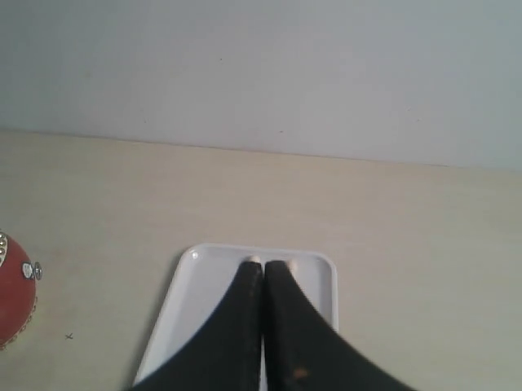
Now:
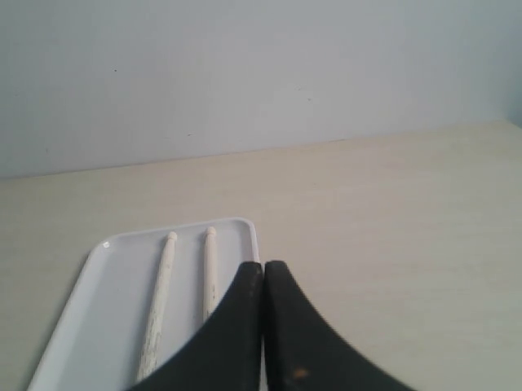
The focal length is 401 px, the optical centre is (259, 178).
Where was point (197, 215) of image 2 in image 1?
[280, 235]
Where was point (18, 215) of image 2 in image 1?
[117, 190]
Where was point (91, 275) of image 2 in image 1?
[180, 286]
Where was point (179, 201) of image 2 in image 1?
[264, 212]
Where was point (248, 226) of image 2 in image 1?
[329, 267]
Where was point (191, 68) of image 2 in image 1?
[297, 73]
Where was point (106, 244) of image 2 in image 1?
[194, 255]
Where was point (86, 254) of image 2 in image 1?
[176, 257]
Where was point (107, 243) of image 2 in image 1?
[195, 255]
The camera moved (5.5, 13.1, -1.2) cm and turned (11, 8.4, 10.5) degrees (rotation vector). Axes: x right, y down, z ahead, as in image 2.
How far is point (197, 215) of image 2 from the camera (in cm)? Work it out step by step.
Match in image 1: (280, 235)
Lens distortion: small
Corrected for the turn = (280, 235) rotated by (-11, -8.4, -10.5) degrees = (239, 317)
Parallax in y = 317 − 215 = 102 px
Pixels from centre = 317 − 178 = 139 px
Depth = (focal length × move down − pixels from centre × move ahead) / parallax = (401 × 13.1 − 139 × (-1.2)) / 102 = (5253.1 − (-166.8)) / 102 = 5419.9 / 102 = 53.1 cm
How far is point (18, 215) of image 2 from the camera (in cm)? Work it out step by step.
Match in image 1: (117, 190)
Lens distortion: small
Corrected for the turn = (117, 190) rotated by (-11, -8.4, -10.5) degrees = (54, 306)
Parallax in y = 306 − 215 = 91 px
Pixels from centre = 306 − 178 = 128 px
Depth = (focal length × move down − pixels from centre × move ahead) / parallax = (401 × 13.1 − 128 × (-1.2)) / 91 = (5253.1 − (-153.6)) / 91 = 5406.7 / 91 = 59.4 cm
